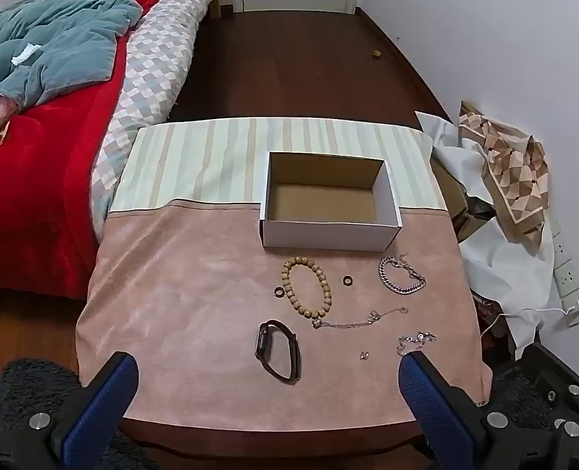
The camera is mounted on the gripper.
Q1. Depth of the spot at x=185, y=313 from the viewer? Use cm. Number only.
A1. 39

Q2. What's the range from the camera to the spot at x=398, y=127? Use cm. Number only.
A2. 61

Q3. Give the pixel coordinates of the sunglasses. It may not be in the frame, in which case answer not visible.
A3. not visible

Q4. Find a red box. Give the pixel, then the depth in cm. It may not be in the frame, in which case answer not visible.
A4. not visible

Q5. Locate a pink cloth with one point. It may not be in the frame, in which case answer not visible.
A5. x=183, y=302

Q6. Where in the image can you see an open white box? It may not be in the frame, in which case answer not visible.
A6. x=330, y=200

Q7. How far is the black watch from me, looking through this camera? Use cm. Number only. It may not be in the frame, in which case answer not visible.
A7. 37

